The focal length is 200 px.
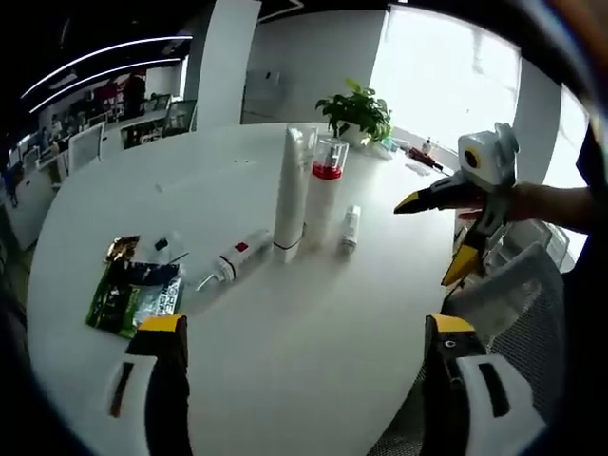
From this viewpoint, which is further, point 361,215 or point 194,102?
point 194,102

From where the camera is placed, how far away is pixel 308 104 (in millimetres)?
2526

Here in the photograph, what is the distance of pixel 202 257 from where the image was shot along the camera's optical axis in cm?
25.5

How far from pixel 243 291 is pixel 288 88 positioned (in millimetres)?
3259

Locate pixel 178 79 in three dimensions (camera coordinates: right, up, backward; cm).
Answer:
(-329.4, 377.9, -320.3)

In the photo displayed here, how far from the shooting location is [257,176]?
0.487m

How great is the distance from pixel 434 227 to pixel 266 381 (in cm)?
50.0

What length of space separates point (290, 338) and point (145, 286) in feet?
0.647

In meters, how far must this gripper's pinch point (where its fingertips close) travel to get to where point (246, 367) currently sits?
0.111

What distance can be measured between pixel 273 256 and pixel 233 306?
9.8 centimetres

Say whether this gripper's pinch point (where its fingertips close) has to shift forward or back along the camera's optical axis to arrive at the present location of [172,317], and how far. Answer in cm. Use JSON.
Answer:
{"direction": "back", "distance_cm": 4.0}

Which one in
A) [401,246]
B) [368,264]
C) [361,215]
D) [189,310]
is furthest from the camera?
[361,215]

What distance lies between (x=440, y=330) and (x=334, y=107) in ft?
3.353

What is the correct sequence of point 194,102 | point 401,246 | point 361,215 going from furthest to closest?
point 194,102 → point 361,215 → point 401,246

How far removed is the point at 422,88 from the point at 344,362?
2.560 m

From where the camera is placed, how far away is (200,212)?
334mm

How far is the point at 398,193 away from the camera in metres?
0.575

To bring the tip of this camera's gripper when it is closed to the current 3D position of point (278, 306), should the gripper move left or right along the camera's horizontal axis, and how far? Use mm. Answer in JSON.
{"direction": "left", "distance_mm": 32}

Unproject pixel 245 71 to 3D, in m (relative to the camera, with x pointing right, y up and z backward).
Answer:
(-0.904, 2.275, -2.158)

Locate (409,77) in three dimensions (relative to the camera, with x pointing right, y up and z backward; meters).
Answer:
(1.189, 1.749, -1.606)

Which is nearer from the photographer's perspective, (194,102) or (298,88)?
(194,102)

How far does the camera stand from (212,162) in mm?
520

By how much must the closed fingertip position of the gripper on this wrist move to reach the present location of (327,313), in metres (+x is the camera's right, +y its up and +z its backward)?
(0.026, -0.054, -0.102)

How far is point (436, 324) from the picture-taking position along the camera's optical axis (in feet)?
0.281

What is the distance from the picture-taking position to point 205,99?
2010mm

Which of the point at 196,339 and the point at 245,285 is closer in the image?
the point at 196,339

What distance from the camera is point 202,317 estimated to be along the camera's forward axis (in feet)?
0.619
